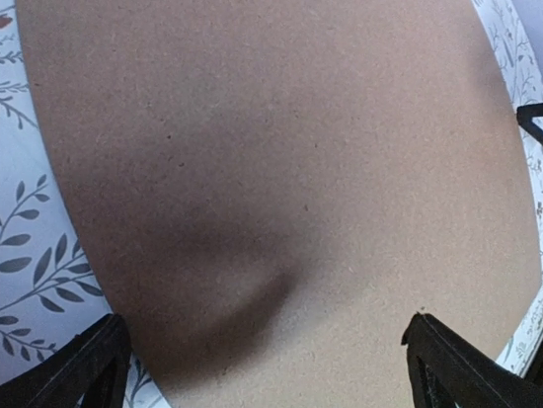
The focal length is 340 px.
depth of the brown backing board @ (276, 118) - 128 millimetres
in-hand camera vertical offset from the gripper axis to the brown backing board @ (276, 118) - up by 49 millimetres
